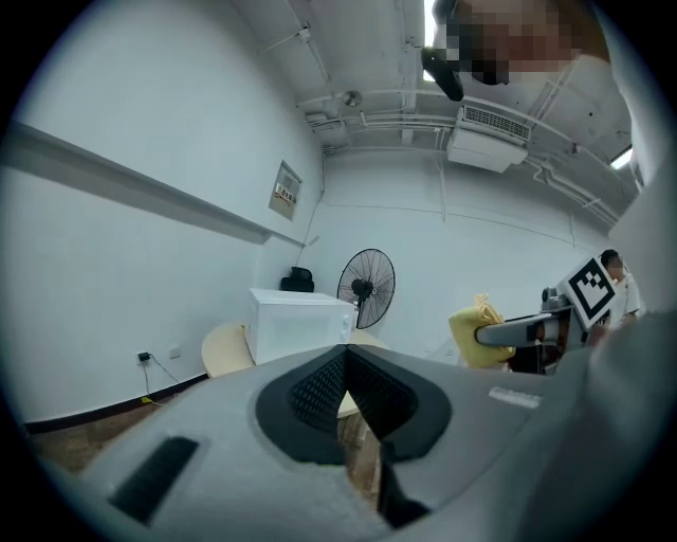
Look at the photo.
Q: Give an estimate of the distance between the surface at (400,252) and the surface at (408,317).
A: 0.81 m
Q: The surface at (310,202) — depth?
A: 2.13 m
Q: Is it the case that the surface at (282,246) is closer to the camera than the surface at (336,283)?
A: yes
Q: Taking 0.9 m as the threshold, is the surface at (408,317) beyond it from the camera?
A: yes
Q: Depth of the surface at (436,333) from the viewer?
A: 1.73 m
